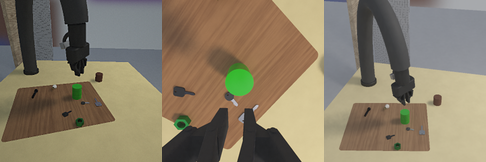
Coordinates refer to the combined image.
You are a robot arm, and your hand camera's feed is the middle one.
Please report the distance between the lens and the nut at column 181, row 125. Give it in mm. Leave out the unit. 238
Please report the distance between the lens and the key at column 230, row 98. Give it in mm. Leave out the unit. 227
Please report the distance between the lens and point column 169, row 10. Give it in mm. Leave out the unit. 178
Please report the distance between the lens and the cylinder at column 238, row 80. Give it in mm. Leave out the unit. 160
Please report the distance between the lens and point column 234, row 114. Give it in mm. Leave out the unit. 244
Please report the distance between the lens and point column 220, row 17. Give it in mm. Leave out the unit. 184
